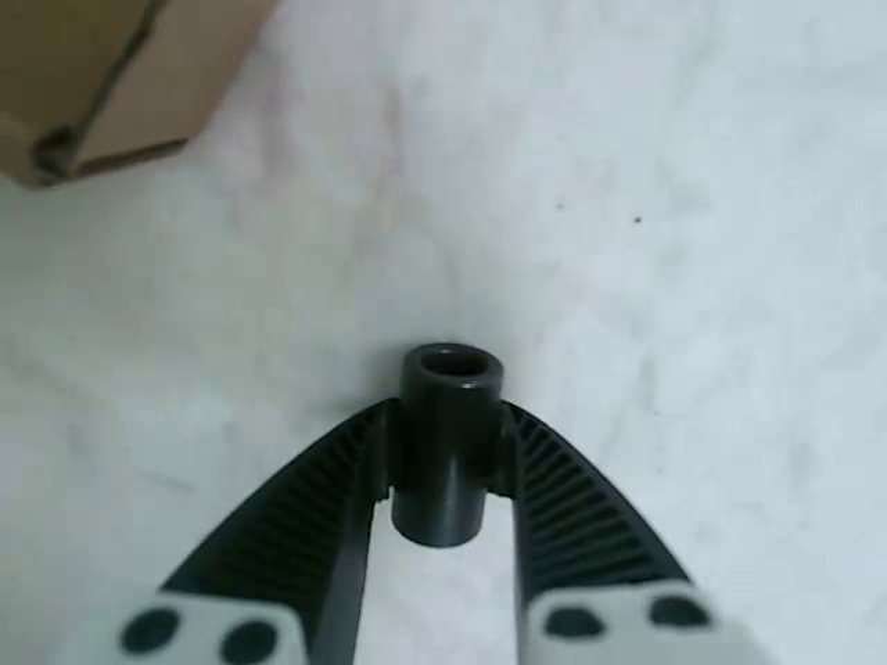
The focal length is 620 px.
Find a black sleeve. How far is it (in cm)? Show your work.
Location: (446, 444)
Endpoints: (447, 547), (460, 343)
Size in pixels = sqrt((460 - 447)^2 + (547 - 343)^2) = 204 px
True size ≈ 4.1 cm
Distance = focal length * true size / size in pixels = 620 * 4.1 / 204 = 12.5 cm
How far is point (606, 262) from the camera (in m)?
0.118
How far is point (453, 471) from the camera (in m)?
0.119
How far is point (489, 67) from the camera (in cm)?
10.6
